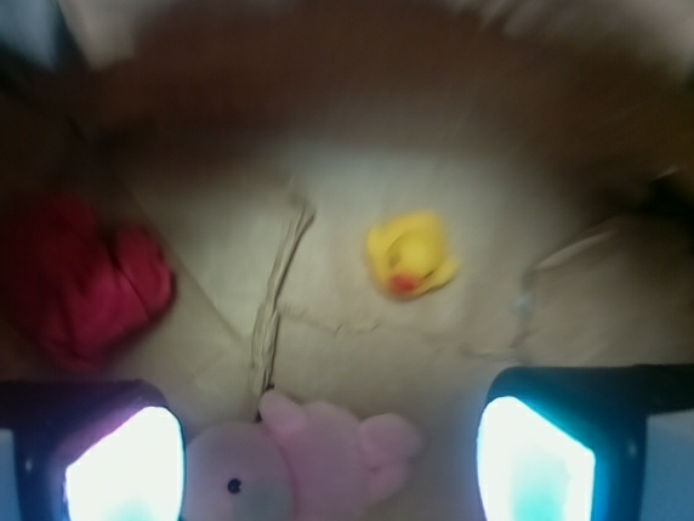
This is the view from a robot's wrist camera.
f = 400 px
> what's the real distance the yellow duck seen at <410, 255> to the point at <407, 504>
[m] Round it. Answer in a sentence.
A straight line from the yellow duck seen at <410, 255> to the point at <407, 504> would be 0.10 m long.
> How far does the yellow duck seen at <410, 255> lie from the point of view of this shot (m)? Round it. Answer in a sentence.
The distance from the camera to the yellow duck seen at <410, 255> is 0.15 m.
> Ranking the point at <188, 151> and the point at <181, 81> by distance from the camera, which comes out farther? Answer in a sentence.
Between the point at <181, 81> and the point at <188, 151>, the one that lies farther from the camera is the point at <188, 151>.
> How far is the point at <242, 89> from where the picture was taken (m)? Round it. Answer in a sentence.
The z-distance from the camera to the point at <242, 89> is 0.14 m.
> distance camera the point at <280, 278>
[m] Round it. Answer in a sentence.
The distance between the lens and the point at <280, 278> is 0.16 m.
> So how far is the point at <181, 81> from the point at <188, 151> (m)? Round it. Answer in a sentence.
The estimated distance from the point at <188, 151> to the point at <181, 81> is 0.03 m.
